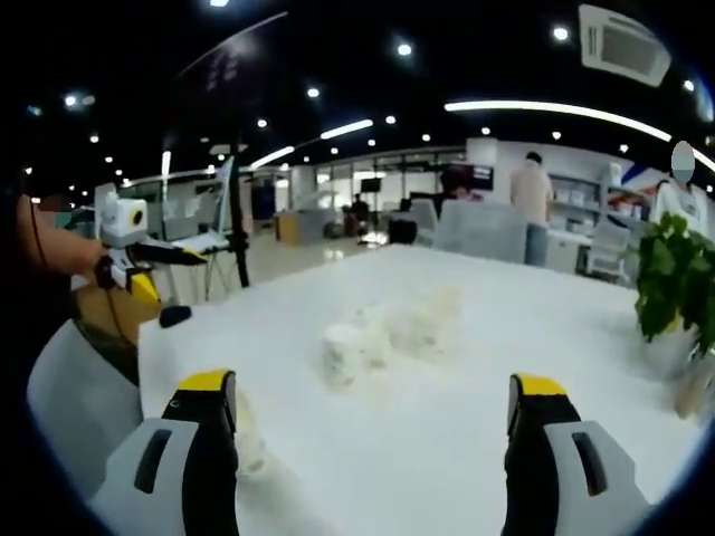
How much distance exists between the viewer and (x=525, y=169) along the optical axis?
177.9 cm

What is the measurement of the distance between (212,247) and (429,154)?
19.883 feet

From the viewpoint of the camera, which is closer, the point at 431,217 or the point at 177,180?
the point at 431,217

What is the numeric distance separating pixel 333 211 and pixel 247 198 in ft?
7.83

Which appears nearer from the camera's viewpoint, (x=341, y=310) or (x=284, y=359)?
(x=284, y=359)

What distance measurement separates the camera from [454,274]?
768mm

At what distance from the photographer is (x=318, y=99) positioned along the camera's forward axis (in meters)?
3.11

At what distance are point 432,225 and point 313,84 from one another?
2.74 metres

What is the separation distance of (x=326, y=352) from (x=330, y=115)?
473.4 centimetres

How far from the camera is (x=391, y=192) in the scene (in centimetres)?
603.5

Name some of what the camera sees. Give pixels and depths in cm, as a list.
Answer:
- table [536, 335]: 37.8 cm

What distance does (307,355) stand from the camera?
36.4 cm

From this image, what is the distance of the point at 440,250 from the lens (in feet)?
3.66

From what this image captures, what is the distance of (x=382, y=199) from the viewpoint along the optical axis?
6125 millimetres

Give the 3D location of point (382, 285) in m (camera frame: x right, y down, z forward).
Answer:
(0.040, 0.039, 0.679)

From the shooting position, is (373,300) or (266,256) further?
(266,256)

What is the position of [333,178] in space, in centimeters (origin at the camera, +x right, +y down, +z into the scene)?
(-93.6, -247.6, 586.9)

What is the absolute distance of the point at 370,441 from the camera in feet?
0.69
